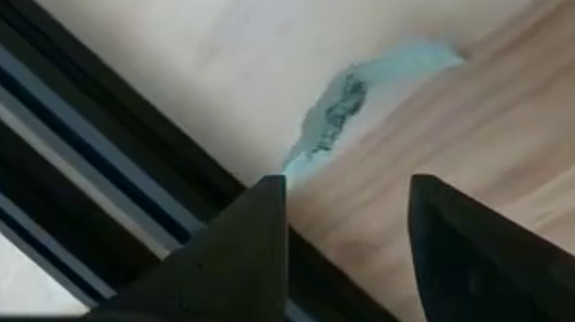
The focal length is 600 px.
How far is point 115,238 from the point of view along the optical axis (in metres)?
0.197

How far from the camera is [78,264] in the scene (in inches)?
7.81

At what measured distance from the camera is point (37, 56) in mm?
167

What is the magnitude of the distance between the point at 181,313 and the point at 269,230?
0.081 ft

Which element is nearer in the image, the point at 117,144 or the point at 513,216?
the point at 513,216

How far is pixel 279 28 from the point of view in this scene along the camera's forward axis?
0.144m

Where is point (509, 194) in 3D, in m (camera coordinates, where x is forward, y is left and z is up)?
(0.143, -0.053, -0.008)

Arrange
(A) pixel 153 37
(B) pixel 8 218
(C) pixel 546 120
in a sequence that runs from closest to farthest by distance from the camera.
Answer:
(C) pixel 546 120
(A) pixel 153 37
(B) pixel 8 218

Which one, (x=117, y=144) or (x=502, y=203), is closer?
(x=502, y=203)

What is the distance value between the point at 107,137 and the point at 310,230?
0.208ft

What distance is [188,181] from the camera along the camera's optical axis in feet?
0.566

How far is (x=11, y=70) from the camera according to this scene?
16.6 cm

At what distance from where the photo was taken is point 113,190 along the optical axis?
0.580ft

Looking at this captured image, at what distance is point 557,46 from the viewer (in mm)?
120

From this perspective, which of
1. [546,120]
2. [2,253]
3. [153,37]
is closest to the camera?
[546,120]

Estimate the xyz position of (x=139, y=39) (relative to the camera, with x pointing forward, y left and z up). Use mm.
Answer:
(162, 41, 34)

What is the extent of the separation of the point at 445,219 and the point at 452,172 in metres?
0.063

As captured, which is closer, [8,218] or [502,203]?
[502,203]

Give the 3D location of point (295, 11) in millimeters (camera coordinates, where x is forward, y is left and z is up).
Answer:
(139, -2, 36)

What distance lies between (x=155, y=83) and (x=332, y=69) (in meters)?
0.054

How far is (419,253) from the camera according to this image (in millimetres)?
99

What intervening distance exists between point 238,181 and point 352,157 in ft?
0.124

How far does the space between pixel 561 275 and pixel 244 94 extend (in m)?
0.104
